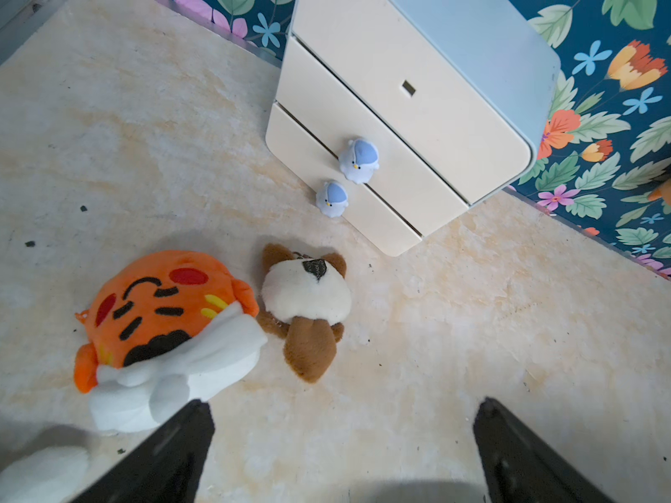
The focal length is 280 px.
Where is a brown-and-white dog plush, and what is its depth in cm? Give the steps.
Position in the image: (304, 290)
Edges: (297, 374), (309, 257)
Size in the image = √((309 − 297)² + (374 − 257)²) = 118 px
Physical size ≈ 8.4 cm
Depth = focal length × physical size / size in the image = 280 × 8.4 / 118 = 19.9 cm
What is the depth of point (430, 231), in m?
0.247
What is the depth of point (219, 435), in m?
0.196
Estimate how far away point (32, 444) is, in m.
0.160
